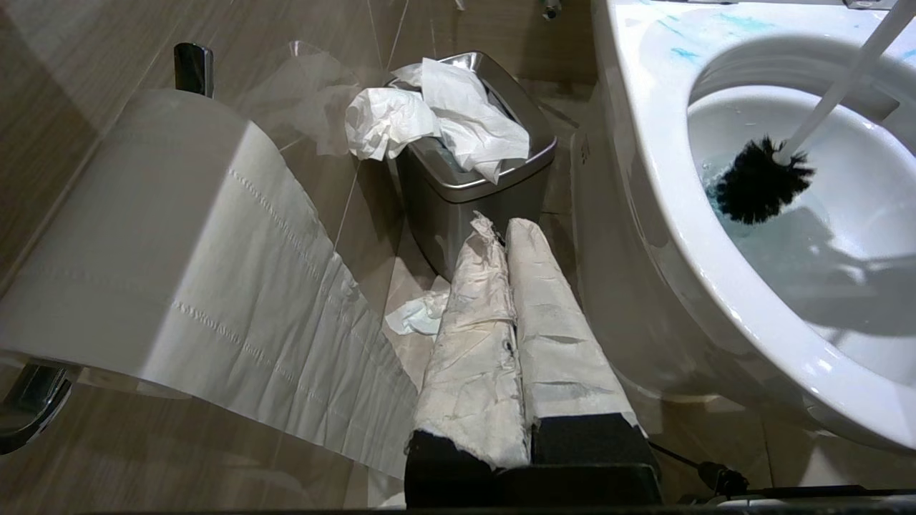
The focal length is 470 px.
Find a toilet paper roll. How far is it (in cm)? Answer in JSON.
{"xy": [143, 236], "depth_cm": 14.9}
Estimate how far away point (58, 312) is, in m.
0.134
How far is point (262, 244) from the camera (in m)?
0.191
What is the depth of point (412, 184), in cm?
63.0
